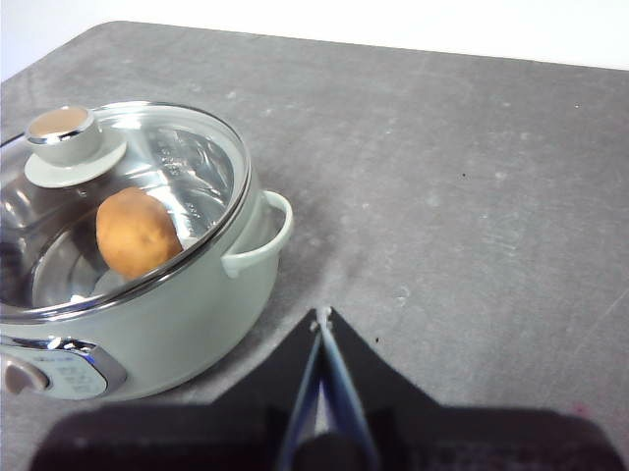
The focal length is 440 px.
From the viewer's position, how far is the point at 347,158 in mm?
553

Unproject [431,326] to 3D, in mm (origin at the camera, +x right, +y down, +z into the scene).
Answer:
(96, 81, 387)

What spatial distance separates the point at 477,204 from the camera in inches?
18.84

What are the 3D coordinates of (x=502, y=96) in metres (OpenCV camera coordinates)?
(0.247, -0.189, 0.609)

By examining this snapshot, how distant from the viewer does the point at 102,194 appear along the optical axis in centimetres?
41.5

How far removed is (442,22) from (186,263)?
59.3 centimetres

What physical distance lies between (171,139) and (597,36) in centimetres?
59.1

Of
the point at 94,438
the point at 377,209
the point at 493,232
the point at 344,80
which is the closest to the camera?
the point at 94,438

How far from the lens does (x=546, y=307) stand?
38.9 centimetres

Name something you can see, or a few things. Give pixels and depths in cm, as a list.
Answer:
- lid [118,196]: 36.9 cm
- potato [137,233]: 35.1 cm

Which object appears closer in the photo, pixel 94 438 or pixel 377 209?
pixel 94 438

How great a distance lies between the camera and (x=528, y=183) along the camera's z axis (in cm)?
49.2

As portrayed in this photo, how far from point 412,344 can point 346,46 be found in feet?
1.841

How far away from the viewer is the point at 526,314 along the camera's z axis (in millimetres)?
386

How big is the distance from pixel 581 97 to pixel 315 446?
643mm

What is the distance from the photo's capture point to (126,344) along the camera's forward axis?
0.955 ft

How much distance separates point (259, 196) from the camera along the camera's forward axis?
343 millimetres
